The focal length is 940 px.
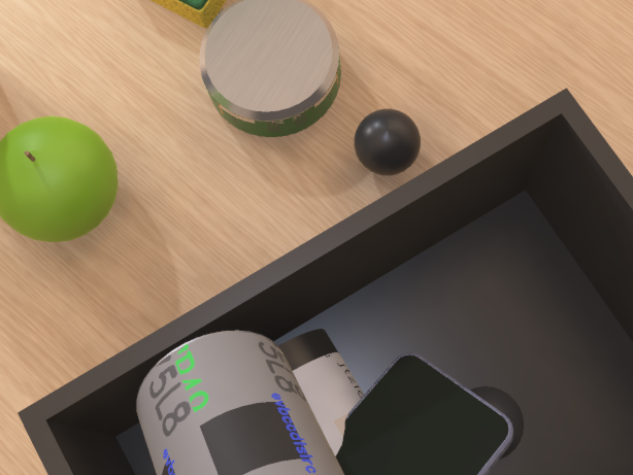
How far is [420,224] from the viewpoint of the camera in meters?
0.49

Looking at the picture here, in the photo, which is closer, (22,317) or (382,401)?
(382,401)

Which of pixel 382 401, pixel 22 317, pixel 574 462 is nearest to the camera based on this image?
pixel 382 401

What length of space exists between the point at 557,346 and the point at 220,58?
261mm

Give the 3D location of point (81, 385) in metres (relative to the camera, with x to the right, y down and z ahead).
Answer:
(-0.107, 0.068, 0.431)

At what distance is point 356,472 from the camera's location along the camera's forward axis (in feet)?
1.50

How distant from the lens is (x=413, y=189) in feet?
1.46

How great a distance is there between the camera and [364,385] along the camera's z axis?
0.54m

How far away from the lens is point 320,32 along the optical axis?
0.56 m

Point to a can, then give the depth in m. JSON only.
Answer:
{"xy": [271, 64], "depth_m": 0.561}

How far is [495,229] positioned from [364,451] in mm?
169

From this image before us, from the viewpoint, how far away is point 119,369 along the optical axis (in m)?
0.43

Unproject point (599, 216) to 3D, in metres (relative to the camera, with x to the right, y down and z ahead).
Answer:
(0.145, -0.011, 0.478)

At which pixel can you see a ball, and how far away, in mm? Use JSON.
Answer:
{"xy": [387, 142], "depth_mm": 540}

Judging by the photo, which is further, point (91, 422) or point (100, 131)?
point (100, 131)

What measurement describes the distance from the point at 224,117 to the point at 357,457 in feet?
0.77

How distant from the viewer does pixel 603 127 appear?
0.57 metres

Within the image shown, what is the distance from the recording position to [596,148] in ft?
1.46

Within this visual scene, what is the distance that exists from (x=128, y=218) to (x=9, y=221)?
73 millimetres
